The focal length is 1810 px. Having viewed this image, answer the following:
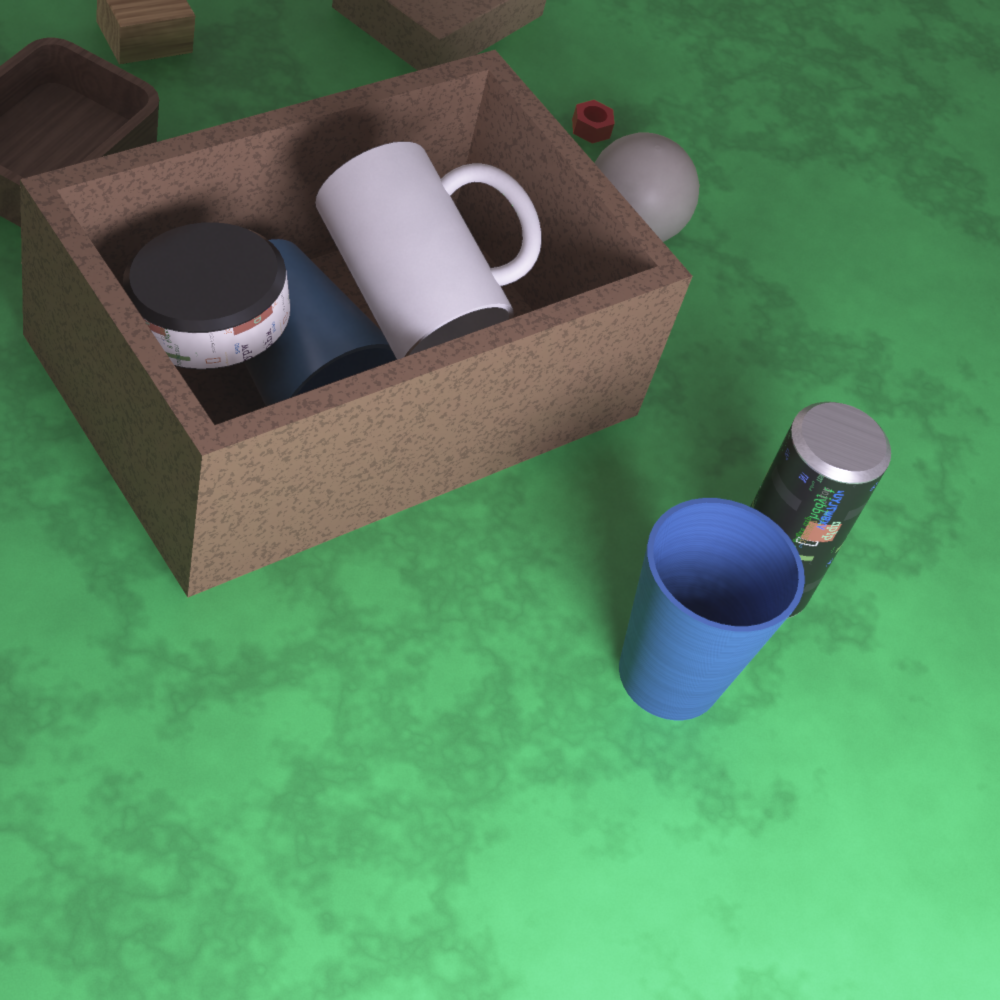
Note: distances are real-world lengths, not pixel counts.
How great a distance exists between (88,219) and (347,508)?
20.7cm

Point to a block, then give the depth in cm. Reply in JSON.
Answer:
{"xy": [146, 28], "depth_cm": 116.5}

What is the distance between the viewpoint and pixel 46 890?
2.730ft

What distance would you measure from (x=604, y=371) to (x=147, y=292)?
0.257m

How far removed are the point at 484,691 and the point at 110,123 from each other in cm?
45.8

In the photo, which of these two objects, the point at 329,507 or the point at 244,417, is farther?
the point at 329,507

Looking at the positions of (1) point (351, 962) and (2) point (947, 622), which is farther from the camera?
(2) point (947, 622)

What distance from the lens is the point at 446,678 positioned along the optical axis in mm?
944

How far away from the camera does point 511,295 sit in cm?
111.8

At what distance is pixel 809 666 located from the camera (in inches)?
39.13

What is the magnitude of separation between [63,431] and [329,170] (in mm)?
216

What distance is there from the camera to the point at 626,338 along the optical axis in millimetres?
1000

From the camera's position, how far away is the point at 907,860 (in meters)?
0.931

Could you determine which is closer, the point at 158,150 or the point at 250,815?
the point at 250,815

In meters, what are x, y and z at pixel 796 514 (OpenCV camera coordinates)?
(0.153, 0.007, 0.933)

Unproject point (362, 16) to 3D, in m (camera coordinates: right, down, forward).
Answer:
(-0.094, -0.332, 1.240)

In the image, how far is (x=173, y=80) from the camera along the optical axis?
1181 mm

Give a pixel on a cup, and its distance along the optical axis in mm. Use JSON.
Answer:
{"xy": [719, 585], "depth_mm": 952}

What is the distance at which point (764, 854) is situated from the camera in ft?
3.009
